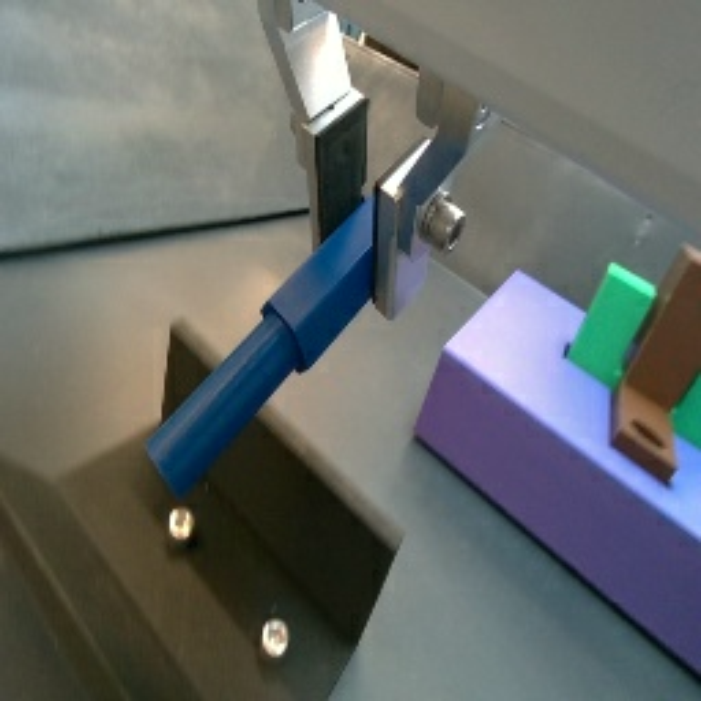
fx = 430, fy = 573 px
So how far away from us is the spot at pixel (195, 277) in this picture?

32.4 centimeters

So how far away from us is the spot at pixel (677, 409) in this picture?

28.1 centimeters

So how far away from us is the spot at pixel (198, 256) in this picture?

34.7 centimeters

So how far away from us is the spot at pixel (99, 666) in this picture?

10.3 centimeters

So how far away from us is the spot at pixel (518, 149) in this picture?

50.7 centimeters

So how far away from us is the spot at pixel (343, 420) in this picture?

26.9 centimeters

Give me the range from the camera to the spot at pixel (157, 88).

36.5 centimeters

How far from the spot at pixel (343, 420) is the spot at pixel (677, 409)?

22.2 centimeters

